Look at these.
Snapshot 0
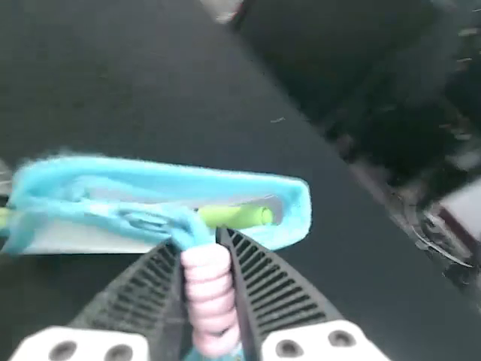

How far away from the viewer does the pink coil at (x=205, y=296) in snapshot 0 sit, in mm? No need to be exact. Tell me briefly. Roughly 104 mm from the viewpoint.
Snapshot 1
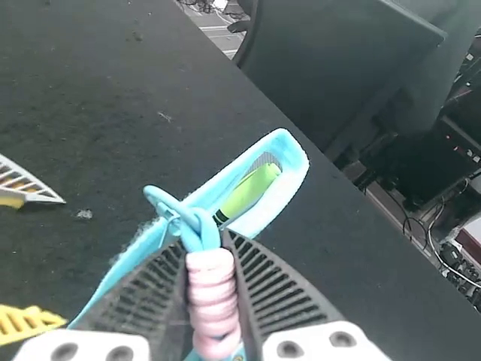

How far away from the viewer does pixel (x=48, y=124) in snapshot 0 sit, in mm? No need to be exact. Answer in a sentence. The depth is 351 mm.
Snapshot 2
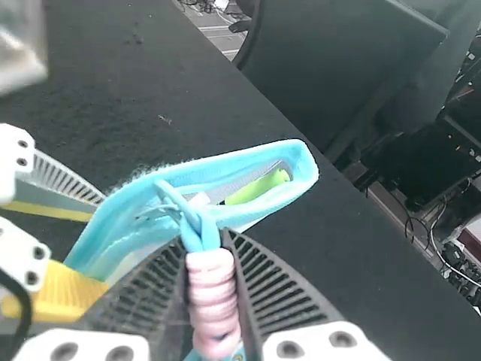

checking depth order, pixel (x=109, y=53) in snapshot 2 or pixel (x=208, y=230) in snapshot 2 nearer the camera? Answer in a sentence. Pixel (x=208, y=230) in snapshot 2 is closest.
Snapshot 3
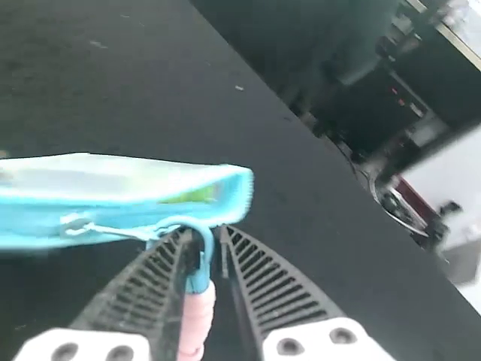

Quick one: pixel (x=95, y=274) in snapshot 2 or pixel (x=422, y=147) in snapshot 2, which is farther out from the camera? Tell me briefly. Farther: pixel (x=422, y=147) in snapshot 2
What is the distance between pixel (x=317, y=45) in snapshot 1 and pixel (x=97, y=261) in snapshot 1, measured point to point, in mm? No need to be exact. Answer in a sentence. I'd say 503 mm.
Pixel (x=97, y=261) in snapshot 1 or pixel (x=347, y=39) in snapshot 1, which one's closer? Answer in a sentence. It looks like pixel (x=97, y=261) in snapshot 1 is nearer.
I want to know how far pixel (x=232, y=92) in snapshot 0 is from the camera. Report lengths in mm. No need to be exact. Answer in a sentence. It's about 471 mm away.
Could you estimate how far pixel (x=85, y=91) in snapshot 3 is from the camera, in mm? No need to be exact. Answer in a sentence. It's 341 mm away.
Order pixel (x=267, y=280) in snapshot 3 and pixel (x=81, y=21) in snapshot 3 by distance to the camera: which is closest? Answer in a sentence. Pixel (x=267, y=280) in snapshot 3 sits closer.
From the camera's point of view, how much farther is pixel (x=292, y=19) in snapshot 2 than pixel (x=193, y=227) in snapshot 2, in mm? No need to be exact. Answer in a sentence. Pixel (x=292, y=19) in snapshot 2 sits 510 mm further back.
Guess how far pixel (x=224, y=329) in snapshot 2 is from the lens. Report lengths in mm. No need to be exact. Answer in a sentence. It's 107 mm away.
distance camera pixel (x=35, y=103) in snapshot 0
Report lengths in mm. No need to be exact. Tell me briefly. Estimated at 357 mm.
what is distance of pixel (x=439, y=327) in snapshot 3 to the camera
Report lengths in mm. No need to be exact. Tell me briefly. Depth: 387 mm.
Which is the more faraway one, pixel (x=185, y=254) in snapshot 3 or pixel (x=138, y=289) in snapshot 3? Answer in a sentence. That's pixel (x=185, y=254) in snapshot 3.
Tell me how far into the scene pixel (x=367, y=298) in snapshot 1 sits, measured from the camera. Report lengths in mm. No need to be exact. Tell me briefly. Close to 381 mm.
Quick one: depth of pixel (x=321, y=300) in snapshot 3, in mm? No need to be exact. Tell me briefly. Somewhere near 87 mm.
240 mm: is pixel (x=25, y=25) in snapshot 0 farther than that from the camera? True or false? True
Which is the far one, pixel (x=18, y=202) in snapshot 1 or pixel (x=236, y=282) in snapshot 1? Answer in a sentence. My answer is pixel (x=18, y=202) in snapshot 1.
